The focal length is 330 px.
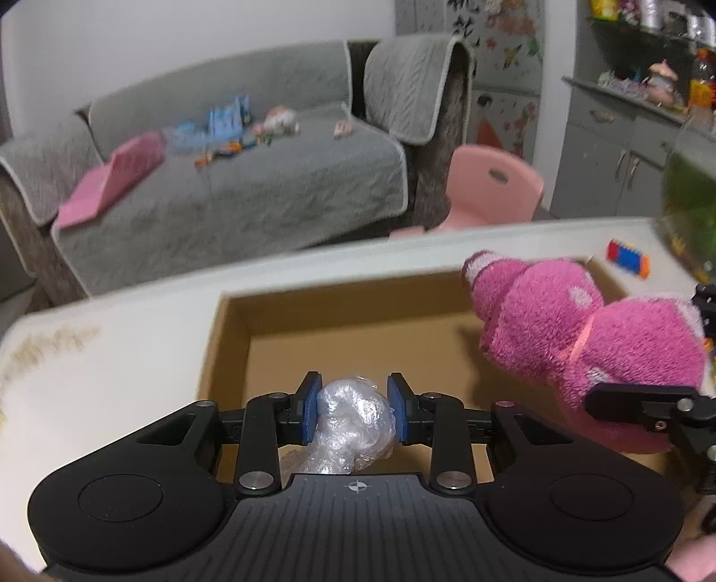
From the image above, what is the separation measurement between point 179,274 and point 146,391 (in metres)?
0.813

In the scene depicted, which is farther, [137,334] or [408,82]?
[408,82]

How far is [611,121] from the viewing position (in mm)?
773

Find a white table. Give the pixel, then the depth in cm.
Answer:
[112, 358], 24.1 cm

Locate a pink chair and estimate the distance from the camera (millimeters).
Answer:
(492, 188), 661 millimeters

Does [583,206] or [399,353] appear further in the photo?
[583,206]

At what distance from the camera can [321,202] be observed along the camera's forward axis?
916 mm

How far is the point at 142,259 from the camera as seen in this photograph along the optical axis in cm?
84.9

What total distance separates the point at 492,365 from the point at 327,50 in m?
1.394

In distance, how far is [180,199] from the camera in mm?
793

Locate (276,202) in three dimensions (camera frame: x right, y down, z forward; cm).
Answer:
(-22.8, -29.0, 87.7)

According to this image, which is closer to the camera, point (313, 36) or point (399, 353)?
point (399, 353)

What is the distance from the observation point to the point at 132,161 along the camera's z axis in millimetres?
763

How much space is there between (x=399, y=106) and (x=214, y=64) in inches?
31.91

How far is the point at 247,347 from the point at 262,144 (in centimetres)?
91.7

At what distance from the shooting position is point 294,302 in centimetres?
24.3

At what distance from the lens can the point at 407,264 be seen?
1.062 feet

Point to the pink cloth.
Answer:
[582,340]

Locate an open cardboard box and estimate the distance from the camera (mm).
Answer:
(233, 323), 227 mm

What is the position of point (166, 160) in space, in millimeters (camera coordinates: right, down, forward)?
(-653, -501, 930)

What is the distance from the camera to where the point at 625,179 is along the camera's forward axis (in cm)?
80.6
